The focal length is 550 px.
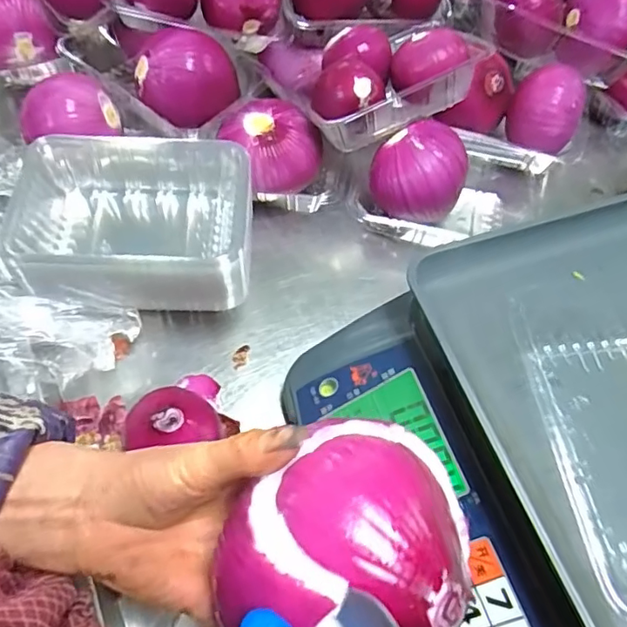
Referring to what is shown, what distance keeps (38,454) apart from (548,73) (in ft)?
1.83

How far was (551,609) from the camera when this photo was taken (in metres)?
0.30

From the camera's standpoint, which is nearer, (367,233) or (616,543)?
(616,543)

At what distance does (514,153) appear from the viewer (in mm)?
567

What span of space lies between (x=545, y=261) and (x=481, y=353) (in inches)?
3.44

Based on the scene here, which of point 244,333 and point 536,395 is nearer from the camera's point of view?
point 536,395

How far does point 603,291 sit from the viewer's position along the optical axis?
0.38 m

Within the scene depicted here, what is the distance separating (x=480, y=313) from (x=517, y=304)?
0.091ft

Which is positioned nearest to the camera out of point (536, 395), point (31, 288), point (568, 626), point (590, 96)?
point (568, 626)

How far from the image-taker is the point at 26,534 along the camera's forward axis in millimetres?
244

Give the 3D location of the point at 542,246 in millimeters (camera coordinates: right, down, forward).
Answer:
(162, -48, 388)

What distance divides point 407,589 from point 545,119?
0.49 metres

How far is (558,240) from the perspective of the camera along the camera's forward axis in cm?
39.1

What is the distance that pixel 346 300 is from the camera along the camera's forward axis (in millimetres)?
510

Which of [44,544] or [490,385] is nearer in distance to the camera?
[44,544]

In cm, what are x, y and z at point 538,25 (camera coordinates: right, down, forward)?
(22.7, -29.1, 55.2)

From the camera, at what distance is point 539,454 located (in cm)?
32.8

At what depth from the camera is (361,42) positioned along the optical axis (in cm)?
51.0

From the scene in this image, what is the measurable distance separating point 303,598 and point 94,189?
0.41 metres

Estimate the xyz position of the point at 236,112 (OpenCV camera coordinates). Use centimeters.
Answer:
(-7.4, -19.2, 52.2)

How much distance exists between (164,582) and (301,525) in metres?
0.08

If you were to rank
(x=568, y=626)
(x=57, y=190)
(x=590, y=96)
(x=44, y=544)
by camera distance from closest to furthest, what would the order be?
(x=44, y=544), (x=568, y=626), (x=57, y=190), (x=590, y=96)

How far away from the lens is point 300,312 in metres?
0.50
